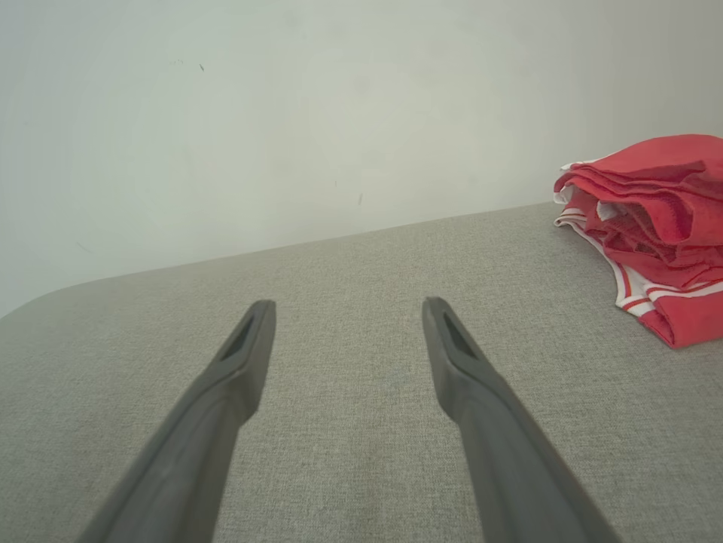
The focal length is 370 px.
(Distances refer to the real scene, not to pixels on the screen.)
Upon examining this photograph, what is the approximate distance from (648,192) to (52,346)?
553mm

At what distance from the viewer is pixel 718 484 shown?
0.474 feet

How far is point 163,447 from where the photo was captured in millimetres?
63

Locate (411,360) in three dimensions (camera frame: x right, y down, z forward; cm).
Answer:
(3.4, 6.0, 24.5)

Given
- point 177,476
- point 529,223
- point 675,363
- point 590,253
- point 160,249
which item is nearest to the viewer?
point 177,476

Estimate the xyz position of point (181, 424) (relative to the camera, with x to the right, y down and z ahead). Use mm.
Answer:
(-34, 29, 68)

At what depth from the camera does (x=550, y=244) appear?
13.27 inches

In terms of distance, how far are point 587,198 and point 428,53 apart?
331mm

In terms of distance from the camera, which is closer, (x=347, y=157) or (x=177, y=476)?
(x=177, y=476)

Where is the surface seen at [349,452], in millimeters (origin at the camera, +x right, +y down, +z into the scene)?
(-7, 101, 200)

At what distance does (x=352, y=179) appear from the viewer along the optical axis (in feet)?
2.02

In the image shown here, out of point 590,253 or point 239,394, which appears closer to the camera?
point 239,394

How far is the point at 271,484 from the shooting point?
194mm

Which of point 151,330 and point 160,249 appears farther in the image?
point 160,249

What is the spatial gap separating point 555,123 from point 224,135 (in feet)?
1.66

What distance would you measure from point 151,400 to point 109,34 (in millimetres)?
583

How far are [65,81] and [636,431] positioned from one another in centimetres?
84.4

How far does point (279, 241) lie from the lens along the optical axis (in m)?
0.68

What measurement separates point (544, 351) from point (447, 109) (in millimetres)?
434

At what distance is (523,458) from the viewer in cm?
6.3

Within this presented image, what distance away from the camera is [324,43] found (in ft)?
1.76

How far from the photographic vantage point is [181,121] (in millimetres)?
610

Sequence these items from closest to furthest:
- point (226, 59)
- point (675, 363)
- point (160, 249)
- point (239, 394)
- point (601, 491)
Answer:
1. point (239, 394)
2. point (601, 491)
3. point (675, 363)
4. point (226, 59)
5. point (160, 249)
